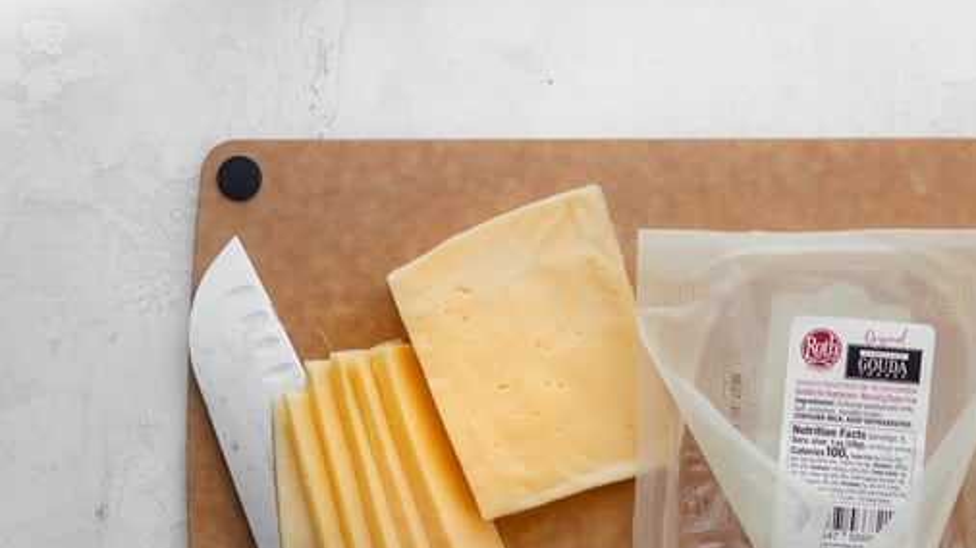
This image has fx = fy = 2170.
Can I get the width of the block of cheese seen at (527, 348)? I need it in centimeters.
Approx. 8.6cm
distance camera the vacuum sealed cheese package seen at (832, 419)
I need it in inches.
Approx. 33.7in
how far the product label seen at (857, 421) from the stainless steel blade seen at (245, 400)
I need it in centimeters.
Approx. 24.3cm
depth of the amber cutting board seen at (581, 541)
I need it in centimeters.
Approx. 87.2cm
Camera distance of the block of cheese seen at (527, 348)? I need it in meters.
Approx. 0.858m
